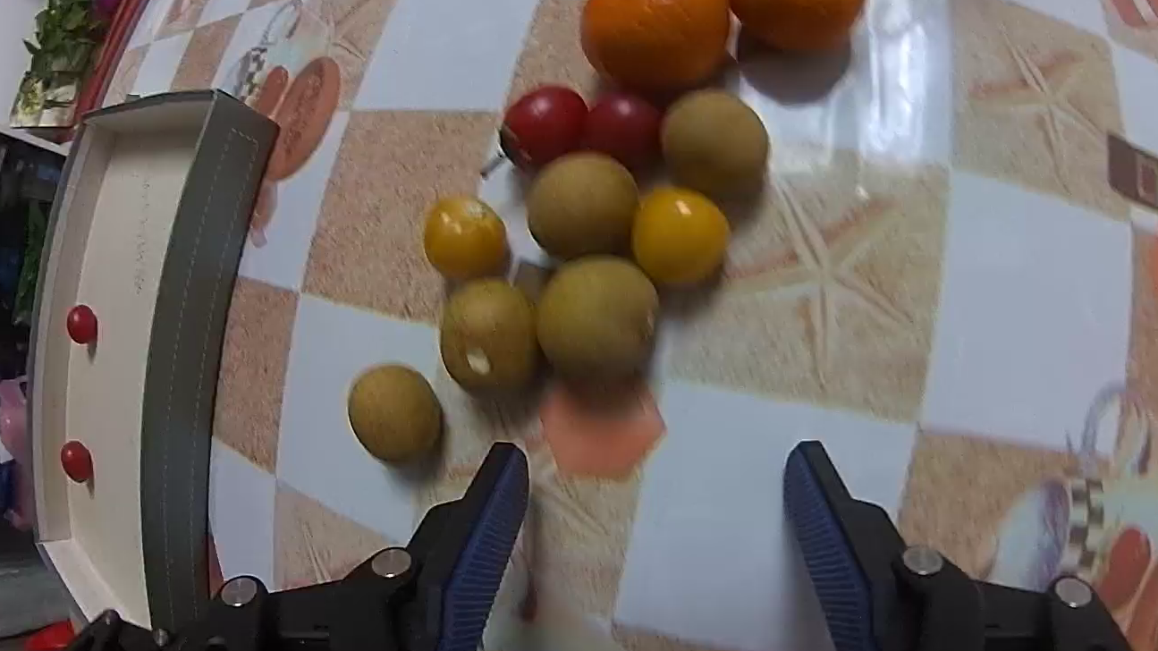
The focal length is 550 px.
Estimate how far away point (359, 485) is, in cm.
14.7
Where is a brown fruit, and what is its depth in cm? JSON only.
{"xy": [580, 207], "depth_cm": 12.0}
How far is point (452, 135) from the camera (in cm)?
15.4
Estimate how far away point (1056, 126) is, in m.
0.119
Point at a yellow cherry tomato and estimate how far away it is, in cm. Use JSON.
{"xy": [680, 232], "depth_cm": 11.8}
